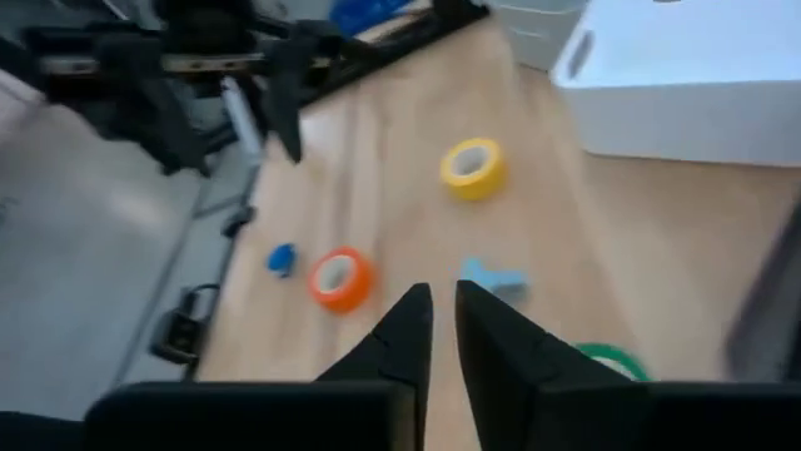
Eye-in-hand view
For my lab report, what is the width of the yellow tape? Answer: 0.058 m or so.
How far into the scene is the yellow tape, counting from the camera? Answer: 0.405 m from the camera.
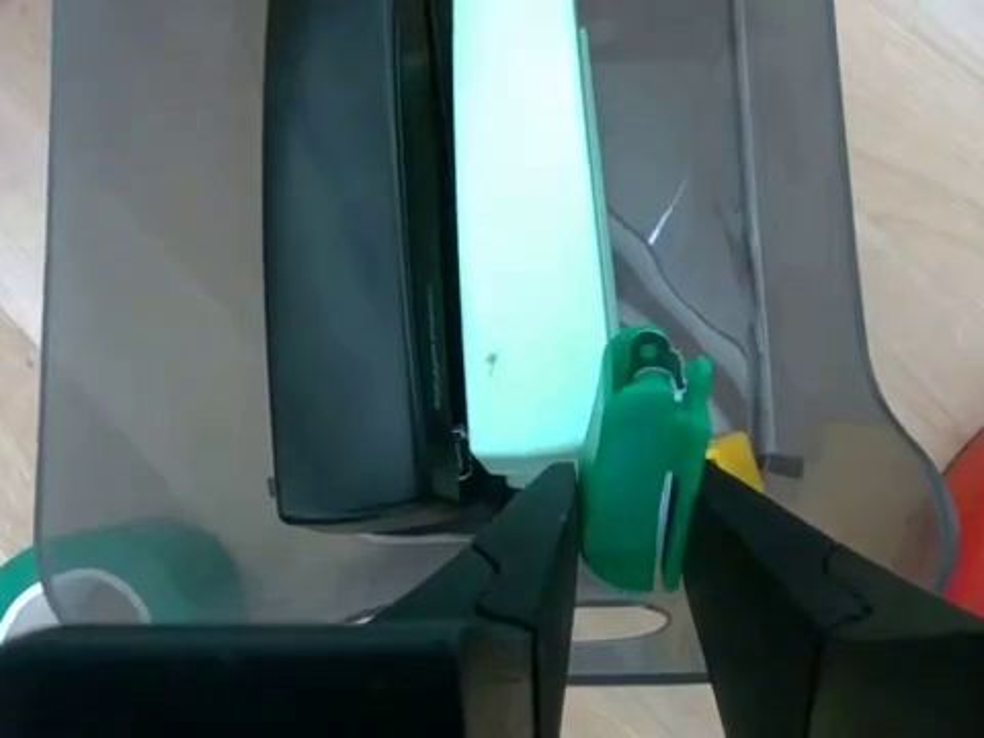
For my lab report, what is the width of the small green clip? Answer: 0.016 m or so.
How far into the scene is the small green clip, counting from the camera? Answer: 0.089 m from the camera.
